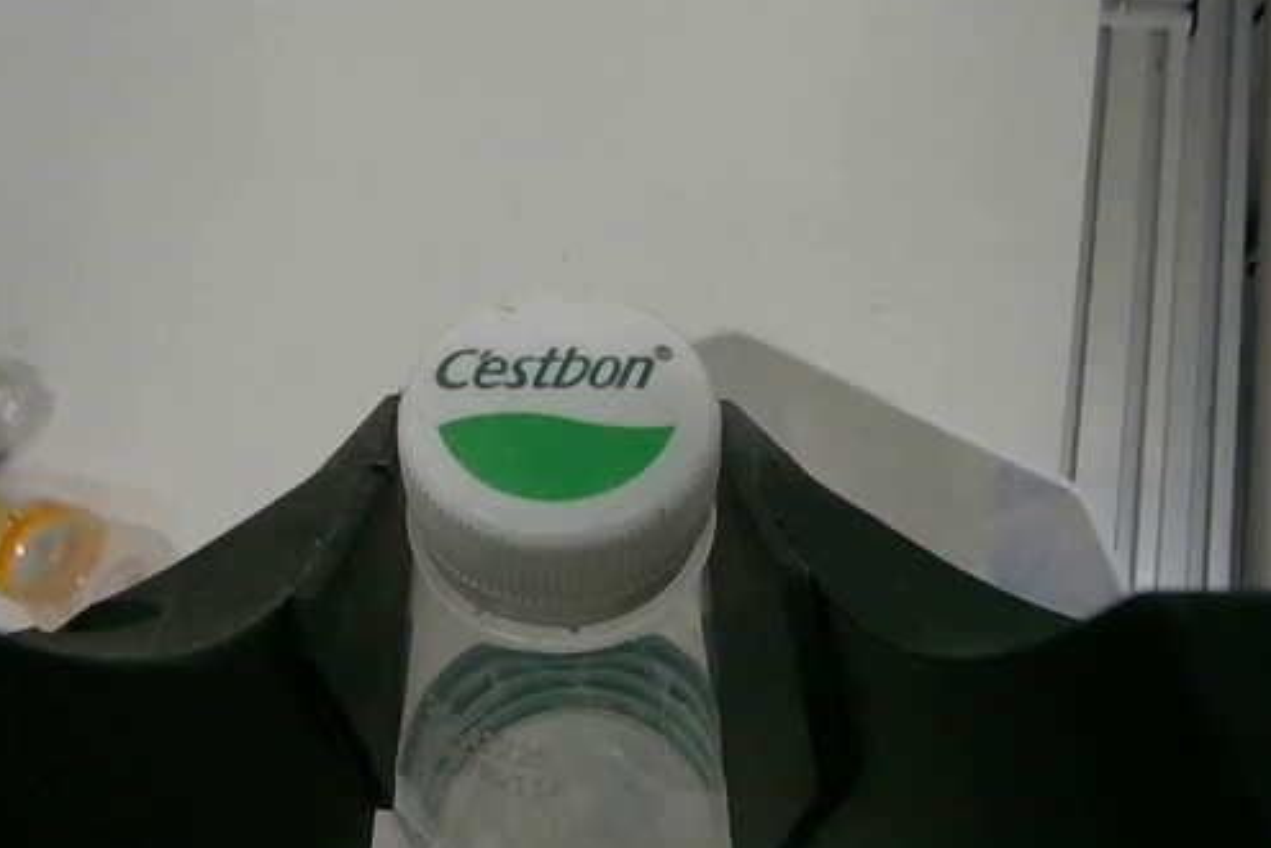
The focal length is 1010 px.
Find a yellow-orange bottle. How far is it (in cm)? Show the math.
Location: (52, 556)
Edges: (29, 613), (66, 503)
Apparent size = √((66 - 29)² + (613 - 503)²) = 116 px
Real size ≈ 6.3 cm
Distance from the camera = focal length · real size / apparent size = 1010 · 6.3 / 116 = 54.9 cm
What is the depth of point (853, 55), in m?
0.581
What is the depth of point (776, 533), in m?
0.094
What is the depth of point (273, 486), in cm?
58.1
